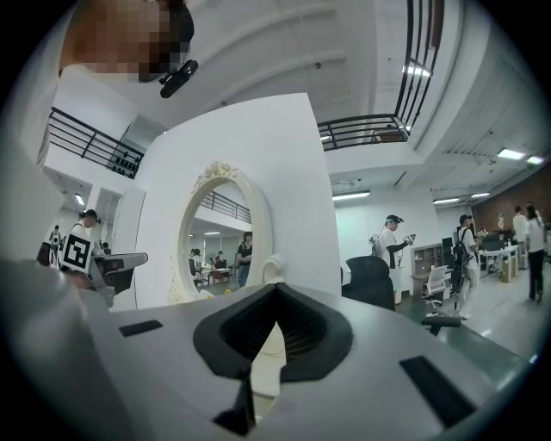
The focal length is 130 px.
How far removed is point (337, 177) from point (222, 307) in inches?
97.11

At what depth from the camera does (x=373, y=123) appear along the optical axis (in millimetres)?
1867

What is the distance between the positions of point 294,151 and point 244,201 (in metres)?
0.284

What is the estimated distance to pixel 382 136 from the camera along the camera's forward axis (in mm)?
1807

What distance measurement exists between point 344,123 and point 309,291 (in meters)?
3.259

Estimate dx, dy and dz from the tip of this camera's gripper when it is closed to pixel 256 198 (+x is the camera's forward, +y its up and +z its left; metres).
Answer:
(0.330, 0.126, 0.059)

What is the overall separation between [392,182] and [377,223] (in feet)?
3.232

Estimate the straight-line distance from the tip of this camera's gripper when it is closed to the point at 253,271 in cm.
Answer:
29.1

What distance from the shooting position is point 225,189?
1.893 feet

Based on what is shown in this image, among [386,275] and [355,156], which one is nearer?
[386,275]

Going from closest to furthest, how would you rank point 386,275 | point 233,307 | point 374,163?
point 233,307
point 386,275
point 374,163

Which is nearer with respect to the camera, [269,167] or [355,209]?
[269,167]

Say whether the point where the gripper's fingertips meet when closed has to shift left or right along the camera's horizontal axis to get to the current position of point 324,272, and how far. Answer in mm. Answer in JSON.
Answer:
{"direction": "right", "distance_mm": 146}

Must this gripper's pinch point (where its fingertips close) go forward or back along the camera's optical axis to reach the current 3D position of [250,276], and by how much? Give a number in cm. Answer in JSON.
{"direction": "forward", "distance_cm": 26.7}

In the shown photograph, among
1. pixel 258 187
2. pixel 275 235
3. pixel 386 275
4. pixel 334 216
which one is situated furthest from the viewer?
pixel 386 275

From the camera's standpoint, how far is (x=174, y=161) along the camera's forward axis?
36.32 inches

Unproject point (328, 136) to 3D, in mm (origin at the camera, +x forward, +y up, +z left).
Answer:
(2186, 1628, -1018)

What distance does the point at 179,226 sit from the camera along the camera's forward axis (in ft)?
1.909

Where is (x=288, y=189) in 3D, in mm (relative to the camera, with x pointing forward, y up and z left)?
(444, 104, -44)

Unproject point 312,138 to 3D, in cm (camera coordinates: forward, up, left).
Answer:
(46.3, 32.8, -14.7)

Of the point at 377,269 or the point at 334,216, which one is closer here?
the point at 334,216

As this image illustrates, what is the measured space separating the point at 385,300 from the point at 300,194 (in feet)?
2.645

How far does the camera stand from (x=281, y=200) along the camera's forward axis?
0.445 metres

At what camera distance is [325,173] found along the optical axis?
16.30 inches

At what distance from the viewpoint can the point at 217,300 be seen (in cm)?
7.9

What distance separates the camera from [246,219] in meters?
0.487

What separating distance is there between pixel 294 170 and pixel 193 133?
110.3 cm
